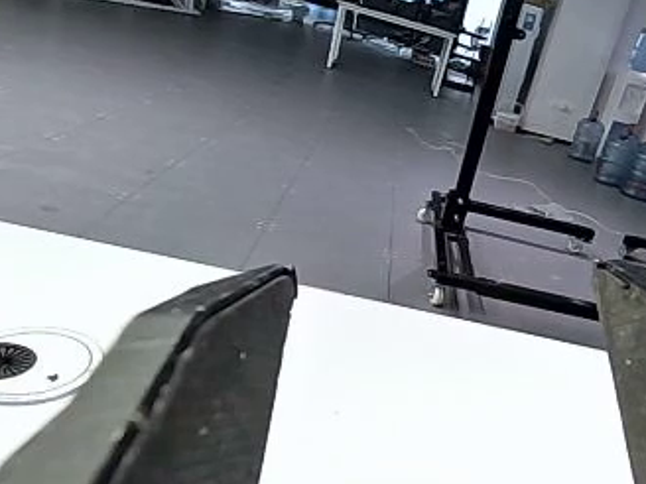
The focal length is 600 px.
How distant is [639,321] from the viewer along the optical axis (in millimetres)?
74

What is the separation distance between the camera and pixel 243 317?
83 mm

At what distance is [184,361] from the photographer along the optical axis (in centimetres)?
6.9

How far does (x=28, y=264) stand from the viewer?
0.40m

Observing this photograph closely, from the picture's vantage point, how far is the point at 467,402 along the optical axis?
33.9 centimetres

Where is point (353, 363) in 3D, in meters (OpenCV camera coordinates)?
(0.019, 0.072, 0.357)

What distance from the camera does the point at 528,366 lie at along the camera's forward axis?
0.39 m

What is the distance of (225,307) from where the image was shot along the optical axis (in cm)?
8.0

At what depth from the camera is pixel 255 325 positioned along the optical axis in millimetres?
87

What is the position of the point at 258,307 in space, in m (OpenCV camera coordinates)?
(-0.009, 0.010, 0.089)

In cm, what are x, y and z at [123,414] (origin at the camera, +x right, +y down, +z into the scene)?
(-1.9, 1.7, 6.3)

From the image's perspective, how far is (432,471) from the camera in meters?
0.29
